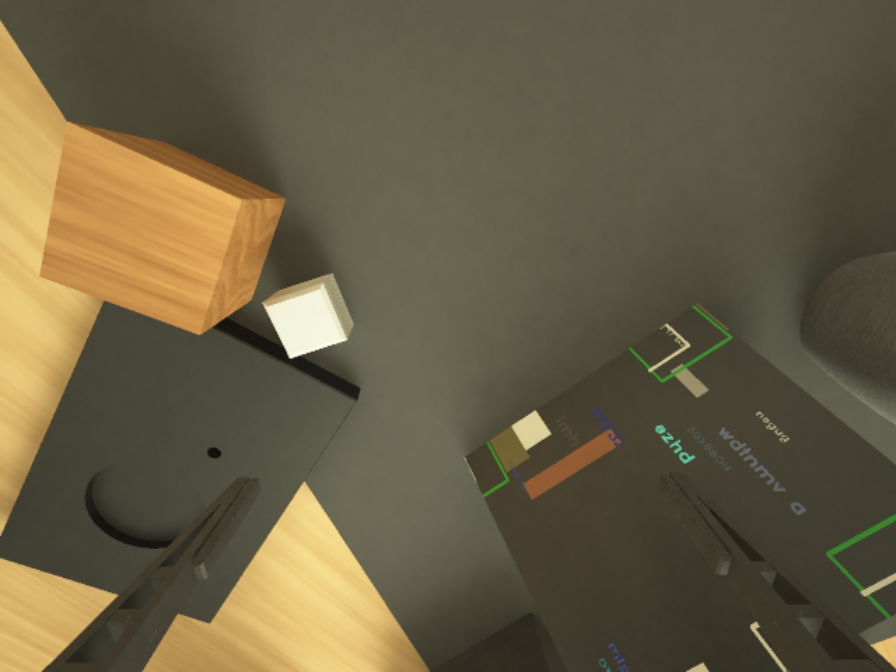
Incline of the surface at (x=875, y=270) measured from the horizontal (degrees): 74
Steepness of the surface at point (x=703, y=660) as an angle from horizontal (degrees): 57
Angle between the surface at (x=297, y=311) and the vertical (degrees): 90
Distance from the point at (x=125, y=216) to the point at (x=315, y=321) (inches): 2
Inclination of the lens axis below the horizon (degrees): 70
